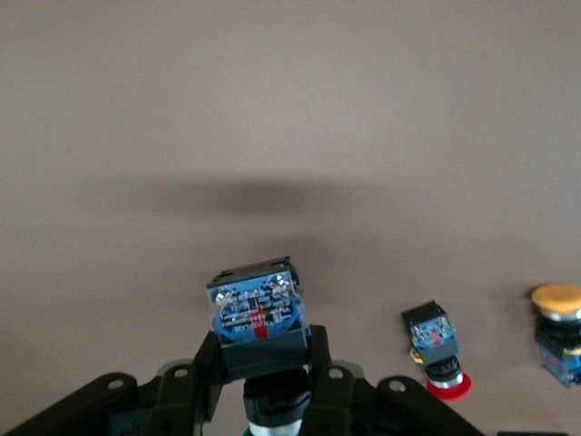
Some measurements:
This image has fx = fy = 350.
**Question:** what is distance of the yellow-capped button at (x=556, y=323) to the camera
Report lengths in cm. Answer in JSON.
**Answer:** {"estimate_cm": 30.1}

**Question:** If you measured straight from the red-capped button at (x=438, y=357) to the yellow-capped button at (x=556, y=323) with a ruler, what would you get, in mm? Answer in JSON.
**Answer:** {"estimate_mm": 107}

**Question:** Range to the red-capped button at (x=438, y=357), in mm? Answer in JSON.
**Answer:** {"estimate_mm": 300}

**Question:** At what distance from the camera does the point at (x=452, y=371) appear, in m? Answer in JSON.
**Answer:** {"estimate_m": 0.302}

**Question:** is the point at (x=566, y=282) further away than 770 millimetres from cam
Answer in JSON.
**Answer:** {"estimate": false}

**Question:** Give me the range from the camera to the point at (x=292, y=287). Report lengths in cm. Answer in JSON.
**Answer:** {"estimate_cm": 13.5}

